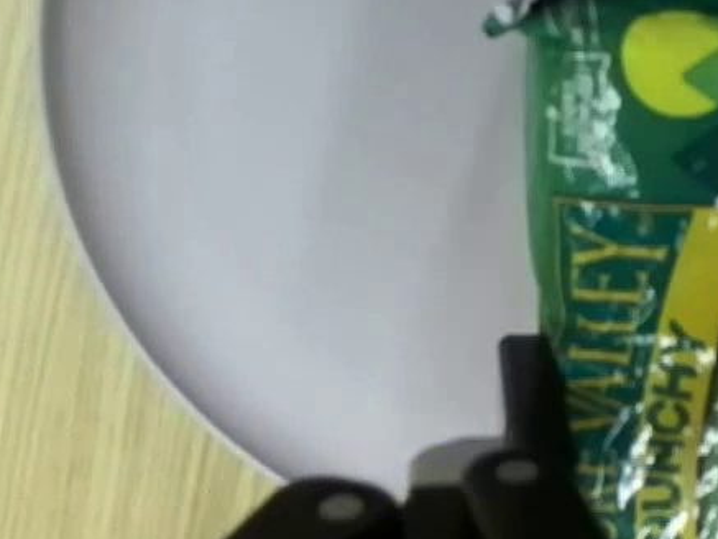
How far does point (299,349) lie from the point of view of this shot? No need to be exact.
Around 33 cm.
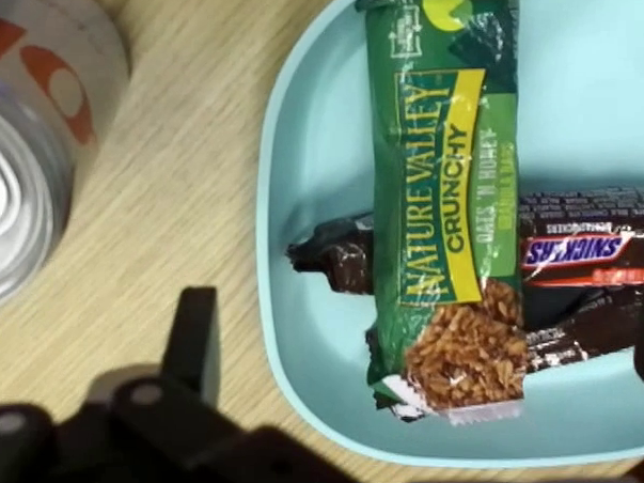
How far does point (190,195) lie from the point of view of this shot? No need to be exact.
Around 27 cm.
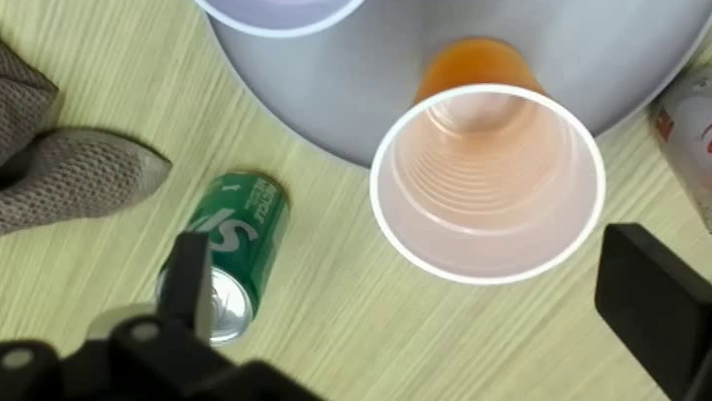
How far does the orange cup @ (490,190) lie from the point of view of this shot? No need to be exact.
Around 37 cm.
